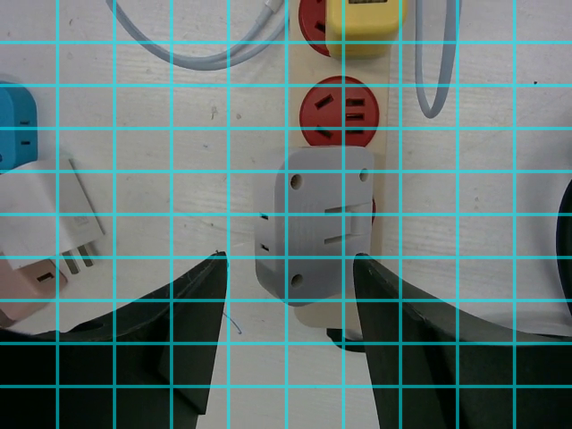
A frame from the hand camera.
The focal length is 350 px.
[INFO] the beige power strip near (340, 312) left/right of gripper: Right
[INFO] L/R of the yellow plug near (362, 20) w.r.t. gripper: Right
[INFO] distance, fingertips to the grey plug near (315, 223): 2 cm
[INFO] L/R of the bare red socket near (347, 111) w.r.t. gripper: Right
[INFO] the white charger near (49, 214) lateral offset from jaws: 14 cm left
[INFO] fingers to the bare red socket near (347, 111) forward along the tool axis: 6 cm
